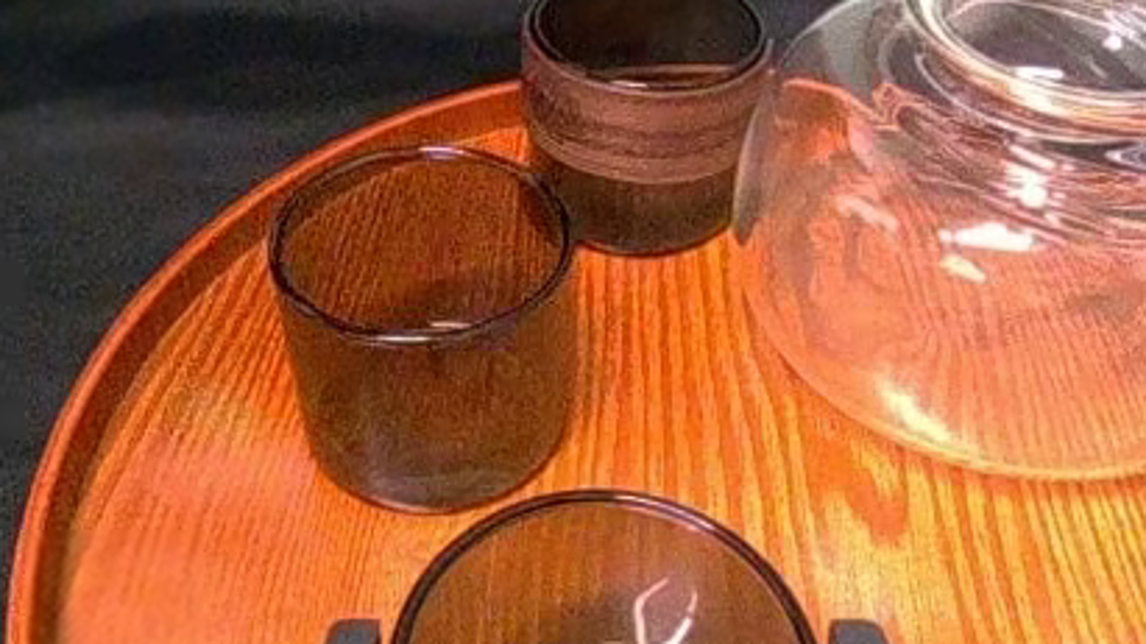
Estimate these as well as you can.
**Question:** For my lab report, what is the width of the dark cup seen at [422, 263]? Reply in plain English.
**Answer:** For the dark cup seen at [422, 263], the width is 61 millimetres.

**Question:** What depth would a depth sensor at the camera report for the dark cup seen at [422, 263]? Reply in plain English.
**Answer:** The dark cup seen at [422, 263] has a depth from the camera of 283 millimetres.

